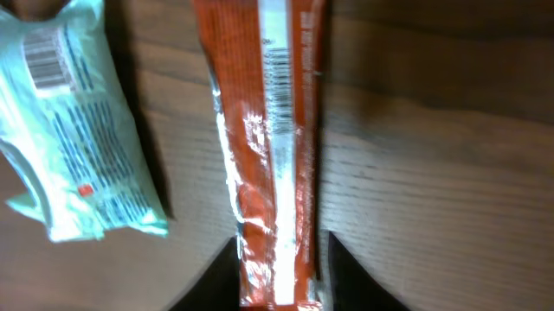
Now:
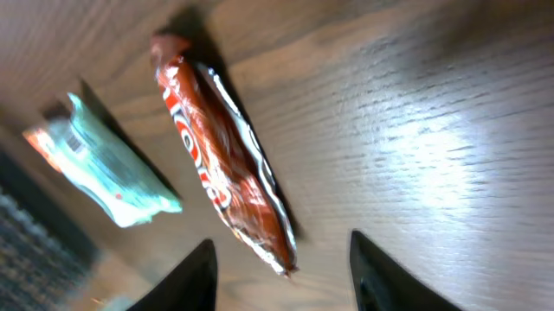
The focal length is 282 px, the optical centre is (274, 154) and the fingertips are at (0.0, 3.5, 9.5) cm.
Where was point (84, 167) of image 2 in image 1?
[40, 115]
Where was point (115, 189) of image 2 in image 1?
[86, 176]
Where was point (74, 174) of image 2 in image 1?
[8, 121]
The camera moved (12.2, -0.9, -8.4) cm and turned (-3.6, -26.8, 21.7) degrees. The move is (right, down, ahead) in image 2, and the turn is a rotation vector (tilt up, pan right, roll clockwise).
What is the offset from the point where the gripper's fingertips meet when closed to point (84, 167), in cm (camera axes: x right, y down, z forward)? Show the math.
Match in image 1: (40, 115)
Lens distortion: small
With the camera's turn undone = (40, 115) rotated by (3.6, 26.8, -21.7) degrees = (206, 156)
Disparity in x = 206 − 84 = 122 px
Pixels from centre = 206 − 274 = -68 px
Depth = (focal length × move right − pixels from centre × move ahead) / disparity = (282 × 12.2 − (-68) × (-8.4)) / 122 = (3440.4 − 571.2) / 122 = 2869.2 / 122 = 23.5 cm
Right of the camera ≈ -16.0 cm
Down from the camera ≈ 1.1 cm
From the fingertips = (right, down, depth) − fingertips = (-16.0, 1.1, 23.5) − (0.0, 3.5, 9.5) = (-16.0, -2.4, 14.0) cm
Is that point where the fingertips would close? no
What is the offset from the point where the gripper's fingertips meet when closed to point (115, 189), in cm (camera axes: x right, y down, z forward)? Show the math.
Match in image 1: (86, 176)
Lens distortion: small
With the camera's turn undone = (86, 176) rotated by (3.6, 26.8, -21.7) degrees = (252, 191)
Disparity in x = 252 − 115 = 137 px
Pixels from centre = 252 − 274 = -22 px
Depth = (focal length × move right − pixels from centre × move ahead) / disparity = (282 × 12.2 − (-22) × (-8.4)) / 137 = (3440.4 − 184.8) / 137 = 3255.6 / 137 = 23.8 cm
Right of the camera ≈ -13.6 cm
Down from the camera ≈ 3.0 cm
From the fingertips = (right, down, depth) − fingertips = (-13.6, 3.0, 23.8) − (0.0, 3.5, 9.5) = (-13.6, -0.5, 14.3) cm
Is that point where the fingertips would close? no
